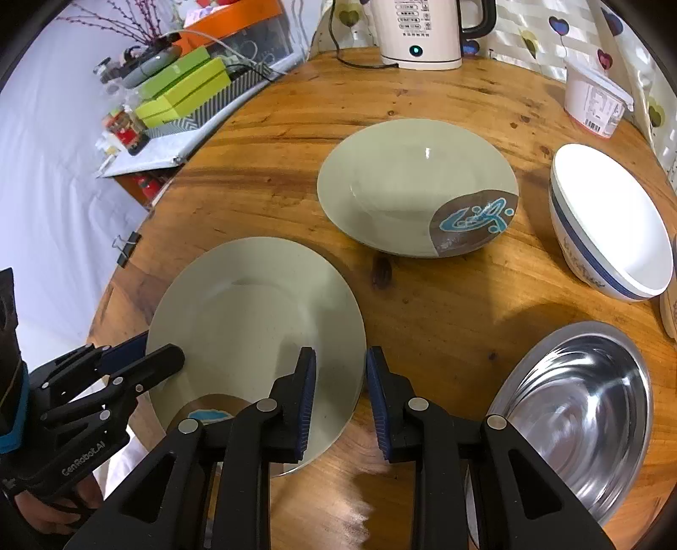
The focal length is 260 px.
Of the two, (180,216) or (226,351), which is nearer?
(226,351)

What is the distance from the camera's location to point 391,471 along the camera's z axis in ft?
0.372

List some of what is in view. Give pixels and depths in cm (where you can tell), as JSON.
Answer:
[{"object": "steel bowl", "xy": [583, 406]}, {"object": "top plate", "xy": [254, 314], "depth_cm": 15.6}]

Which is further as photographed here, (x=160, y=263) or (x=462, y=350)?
(x=160, y=263)

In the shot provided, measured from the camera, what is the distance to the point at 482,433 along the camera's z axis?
2.48 inches

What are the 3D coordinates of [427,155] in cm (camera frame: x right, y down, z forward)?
(7.3, -10.8, 18.4)

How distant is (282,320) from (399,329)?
0.068m

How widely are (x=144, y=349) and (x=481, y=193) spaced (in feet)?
0.870

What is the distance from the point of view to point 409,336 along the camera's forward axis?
5.63 inches

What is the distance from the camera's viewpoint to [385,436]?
0.070m

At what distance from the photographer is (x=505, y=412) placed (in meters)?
0.086

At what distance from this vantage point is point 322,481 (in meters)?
0.119

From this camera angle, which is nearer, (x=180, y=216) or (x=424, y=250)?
(x=424, y=250)

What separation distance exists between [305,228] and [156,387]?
0.524ft

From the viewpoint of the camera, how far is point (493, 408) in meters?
0.082

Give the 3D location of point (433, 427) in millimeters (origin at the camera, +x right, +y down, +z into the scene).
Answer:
(28, 41, 65)

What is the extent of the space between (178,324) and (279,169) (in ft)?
0.561

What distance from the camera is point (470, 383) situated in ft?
0.404
